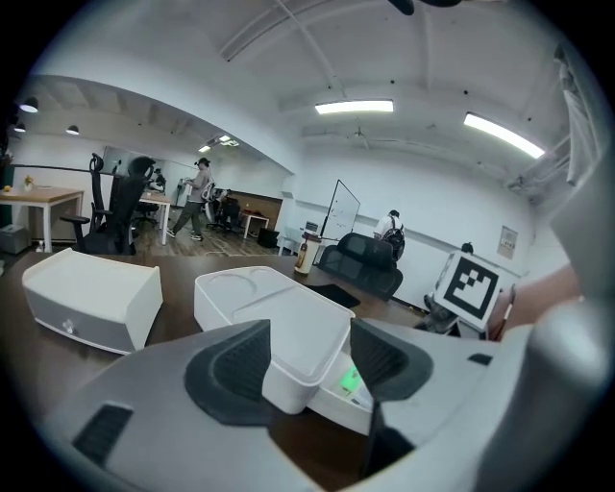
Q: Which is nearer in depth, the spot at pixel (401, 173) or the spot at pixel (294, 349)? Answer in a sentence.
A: From the camera's viewpoint, the closer of the spot at pixel (401, 173) and the spot at pixel (294, 349) is the spot at pixel (294, 349).
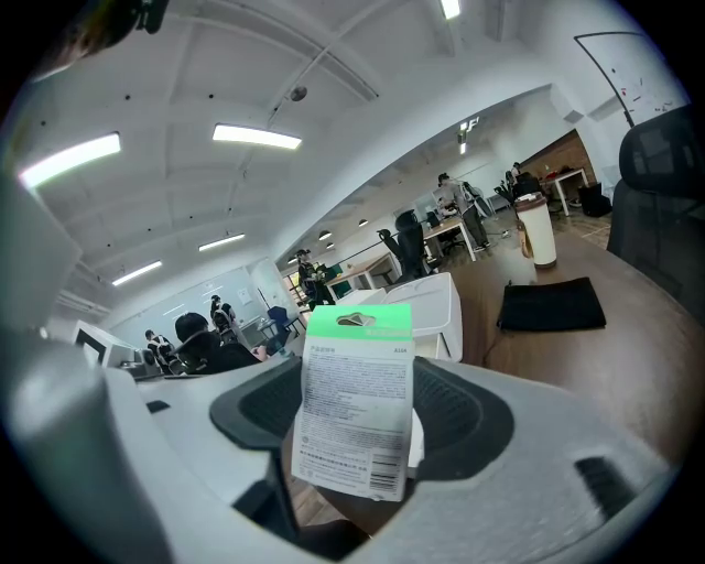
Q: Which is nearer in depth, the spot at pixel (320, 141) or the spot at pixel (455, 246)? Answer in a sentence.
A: From the camera's viewpoint, the closer of the spot at pixel (320, 141) and the spot at pixel (455, 246) is the spot at pixel (320, 141).
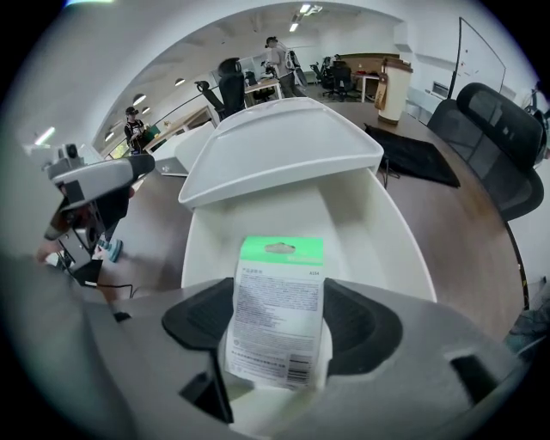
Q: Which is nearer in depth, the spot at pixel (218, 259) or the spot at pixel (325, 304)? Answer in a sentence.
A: From the camera's viewpoint, the closer of the spot at pixel (218, 259) and the spot at pixel (325, 304) is the spot at pixel (325, 304).
